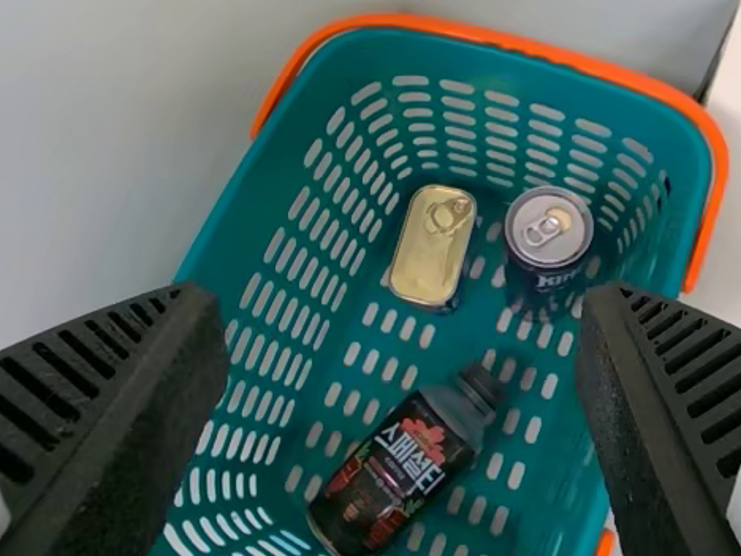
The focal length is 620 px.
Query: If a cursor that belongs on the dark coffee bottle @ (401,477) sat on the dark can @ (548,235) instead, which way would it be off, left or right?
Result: right
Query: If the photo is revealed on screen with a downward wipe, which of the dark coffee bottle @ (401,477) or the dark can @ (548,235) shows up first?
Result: the dark can
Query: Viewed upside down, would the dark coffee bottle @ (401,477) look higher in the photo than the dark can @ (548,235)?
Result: yes
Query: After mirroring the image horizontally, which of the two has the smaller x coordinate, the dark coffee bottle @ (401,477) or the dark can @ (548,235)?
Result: the dark can
